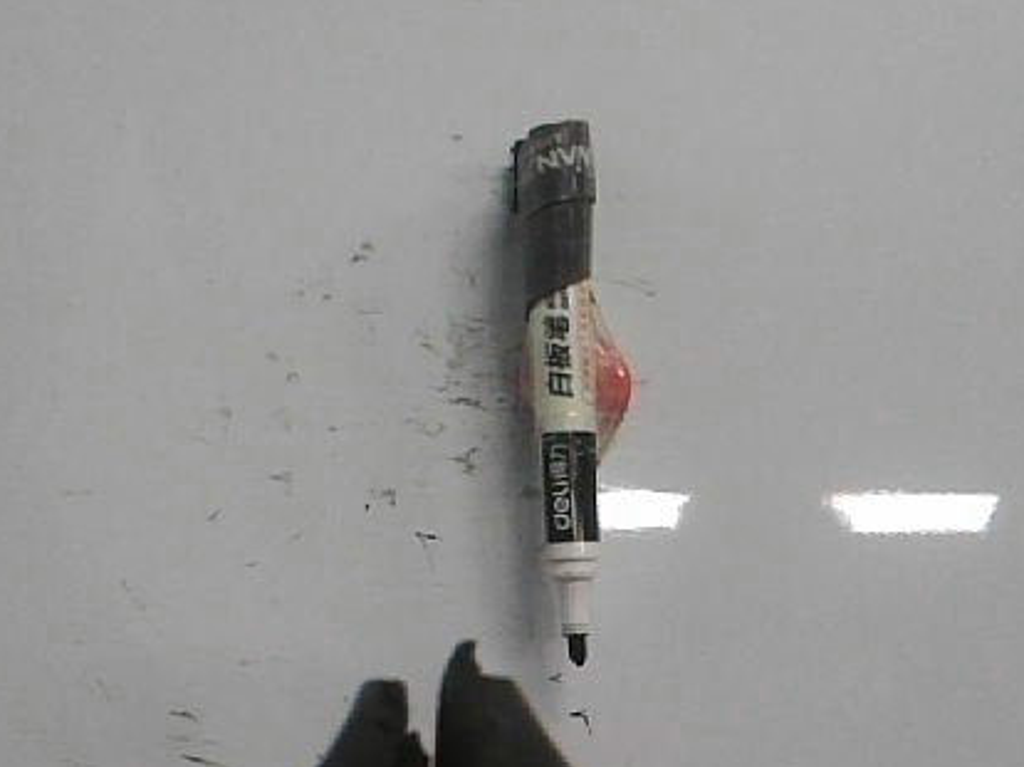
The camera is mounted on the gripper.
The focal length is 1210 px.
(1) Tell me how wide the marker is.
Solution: 1.6cm
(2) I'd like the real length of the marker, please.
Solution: 13.0cm
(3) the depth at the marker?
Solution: 30.7cm
